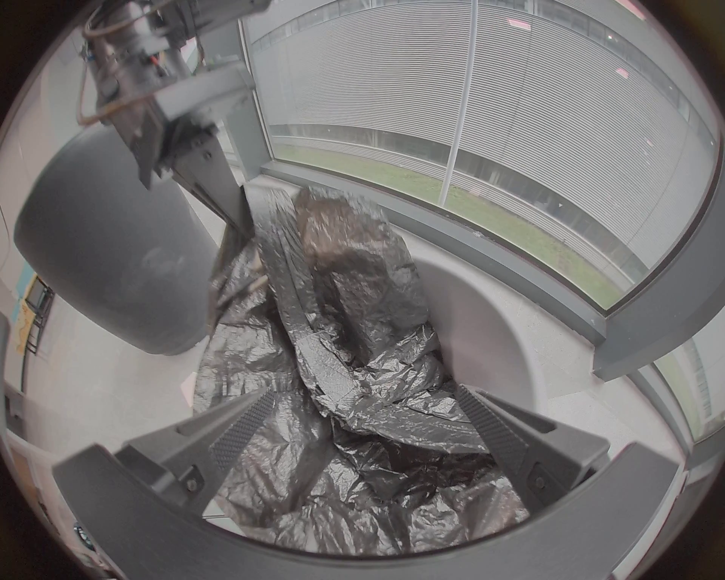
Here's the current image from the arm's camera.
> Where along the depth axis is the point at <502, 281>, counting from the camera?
It's roughly 42.1 centimeters from the lens.
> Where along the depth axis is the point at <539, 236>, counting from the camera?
It's roughly 35.8 centimeters from the lens.
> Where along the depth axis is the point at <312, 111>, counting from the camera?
It's roughly 51.3 centimeters from the lens.
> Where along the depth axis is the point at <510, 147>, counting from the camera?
It's roughly 28.4 centimeters from the lens.
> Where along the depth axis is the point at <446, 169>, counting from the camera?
It's roughly 41.6 centimeters from the lens.
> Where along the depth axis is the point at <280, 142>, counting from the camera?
It's roughly 71.5 centimeters from the lens.
